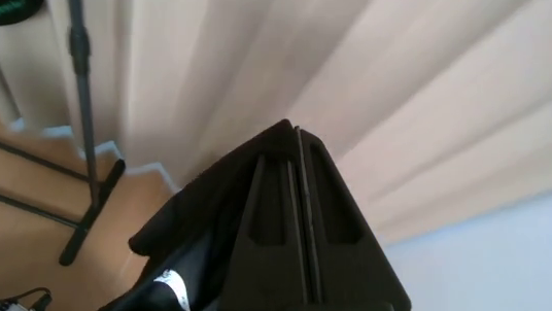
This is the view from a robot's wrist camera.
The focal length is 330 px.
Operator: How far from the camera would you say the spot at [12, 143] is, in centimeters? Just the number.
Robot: 118.2
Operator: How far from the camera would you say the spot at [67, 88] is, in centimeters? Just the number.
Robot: 94.2
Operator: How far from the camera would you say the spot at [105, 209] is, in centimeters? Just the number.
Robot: 121.2
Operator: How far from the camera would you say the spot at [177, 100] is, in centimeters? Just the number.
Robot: 100.0
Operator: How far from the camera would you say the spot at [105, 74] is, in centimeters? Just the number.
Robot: 96.2
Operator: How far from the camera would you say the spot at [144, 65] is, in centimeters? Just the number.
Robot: 81.8
